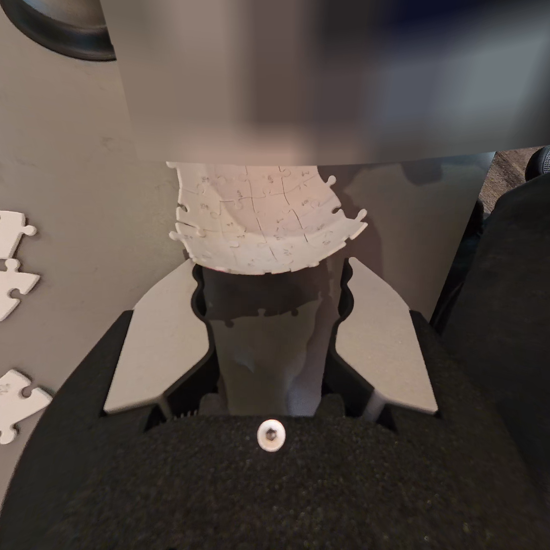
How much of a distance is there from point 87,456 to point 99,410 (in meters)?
0.010

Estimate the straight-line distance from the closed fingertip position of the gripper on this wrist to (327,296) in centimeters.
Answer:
5.8

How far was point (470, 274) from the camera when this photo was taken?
0.583 feet

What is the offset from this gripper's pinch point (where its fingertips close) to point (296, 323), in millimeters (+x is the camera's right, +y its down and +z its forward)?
(17, 44, 21)

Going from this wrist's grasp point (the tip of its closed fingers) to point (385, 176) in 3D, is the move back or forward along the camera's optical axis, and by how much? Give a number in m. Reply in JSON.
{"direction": "forward", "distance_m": 0.074}

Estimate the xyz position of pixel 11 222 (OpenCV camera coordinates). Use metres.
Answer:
(-0.145, -0.029, 0.127)

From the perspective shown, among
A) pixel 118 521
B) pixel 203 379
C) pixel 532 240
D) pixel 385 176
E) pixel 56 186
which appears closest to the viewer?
pixel 118 521

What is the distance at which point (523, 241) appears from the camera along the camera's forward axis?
0.541ft

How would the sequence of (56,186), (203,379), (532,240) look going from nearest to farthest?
(203,379)
(56,186)
(532,240)

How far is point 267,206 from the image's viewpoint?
0.519 feet

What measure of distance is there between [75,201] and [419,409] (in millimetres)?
194

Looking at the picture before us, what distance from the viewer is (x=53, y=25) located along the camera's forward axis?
147mm

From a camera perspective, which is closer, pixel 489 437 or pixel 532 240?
pixel 489 437

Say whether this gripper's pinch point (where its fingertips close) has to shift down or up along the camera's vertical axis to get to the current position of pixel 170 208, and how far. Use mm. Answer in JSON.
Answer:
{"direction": "up", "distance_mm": 35}

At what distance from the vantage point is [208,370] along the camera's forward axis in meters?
0.071

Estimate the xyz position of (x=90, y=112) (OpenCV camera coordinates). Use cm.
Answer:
(-12.2, -10.8, 15.3)

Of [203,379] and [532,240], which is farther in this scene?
[532,240]

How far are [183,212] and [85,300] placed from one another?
0.075m

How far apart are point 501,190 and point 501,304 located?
1.452 metres

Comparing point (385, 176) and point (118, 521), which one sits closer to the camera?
point (118, 521)

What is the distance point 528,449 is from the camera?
11.4 centimetres

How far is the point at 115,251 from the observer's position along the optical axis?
0.141 metres

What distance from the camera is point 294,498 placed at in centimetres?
4.1

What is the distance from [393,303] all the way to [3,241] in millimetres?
198

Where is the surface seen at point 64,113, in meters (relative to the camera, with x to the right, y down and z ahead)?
(-0.136, -0.104, 0.148)

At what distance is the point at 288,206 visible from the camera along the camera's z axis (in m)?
0.159

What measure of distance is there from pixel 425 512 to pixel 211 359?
5.7 centimetres
